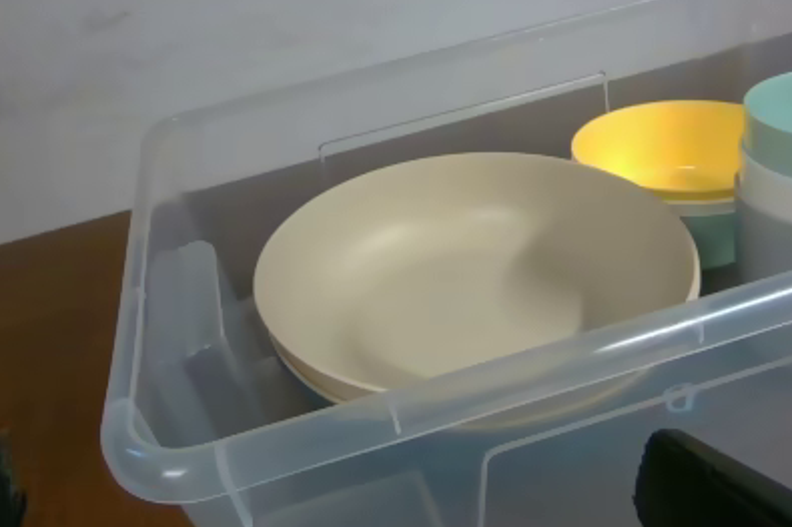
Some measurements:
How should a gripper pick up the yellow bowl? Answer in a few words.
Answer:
Pinch its rim gently from above.
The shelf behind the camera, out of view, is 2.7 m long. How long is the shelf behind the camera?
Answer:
The shelf behind the camera is 2.7 m long.
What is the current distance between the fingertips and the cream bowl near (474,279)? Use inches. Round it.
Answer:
about 11 inches
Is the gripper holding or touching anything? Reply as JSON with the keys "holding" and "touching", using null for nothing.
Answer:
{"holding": null, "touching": null}
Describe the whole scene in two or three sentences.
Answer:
A clear plastic bin sits on a brown surface next to a pale wall. Inside it are wide cream bowls, a yellow bowl stacked on other dishes, and a stack of cups or similar containers at the right. Dark gripper parts show at the lower edges of the photo.
